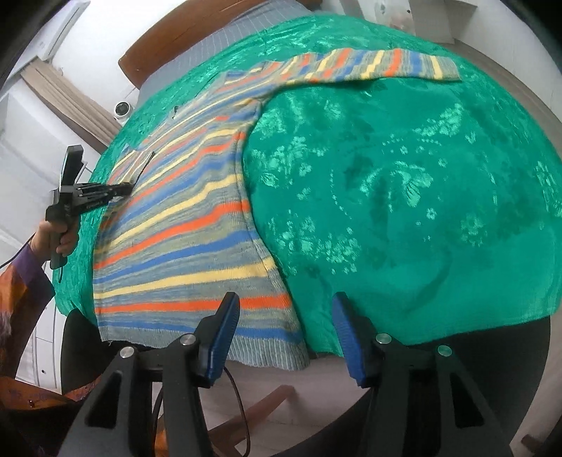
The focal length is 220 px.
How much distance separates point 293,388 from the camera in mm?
564

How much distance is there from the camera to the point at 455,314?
0.304 ft

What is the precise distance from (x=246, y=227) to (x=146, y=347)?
0.191 m

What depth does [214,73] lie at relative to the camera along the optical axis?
1.574ft

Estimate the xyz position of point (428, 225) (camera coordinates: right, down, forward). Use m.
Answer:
(0.088, -0.010, 0.112)

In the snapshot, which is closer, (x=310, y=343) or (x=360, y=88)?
(x=310, y=343)

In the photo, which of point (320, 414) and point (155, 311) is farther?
point (320, 414)

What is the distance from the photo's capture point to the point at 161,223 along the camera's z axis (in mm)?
211

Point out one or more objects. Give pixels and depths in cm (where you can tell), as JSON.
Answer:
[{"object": "glossy green patterned bedspread", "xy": [404, 197], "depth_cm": 12.5}, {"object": "wooden headboard", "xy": [183, 39]}, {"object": "striped sweater", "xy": [183, 225], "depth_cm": 19.3}]

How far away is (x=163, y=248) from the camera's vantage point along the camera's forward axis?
0.197 metres

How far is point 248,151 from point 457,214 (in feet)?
0.596

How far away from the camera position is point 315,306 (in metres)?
0.134

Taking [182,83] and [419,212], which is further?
[182,83]

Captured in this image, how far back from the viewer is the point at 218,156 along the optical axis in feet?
0.651

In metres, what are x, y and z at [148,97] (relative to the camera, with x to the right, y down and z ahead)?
(-1.024, -1.083, 1.124)

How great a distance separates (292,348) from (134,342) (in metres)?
0.215

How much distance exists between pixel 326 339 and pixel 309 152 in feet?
0.464

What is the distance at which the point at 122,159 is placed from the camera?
398 mm
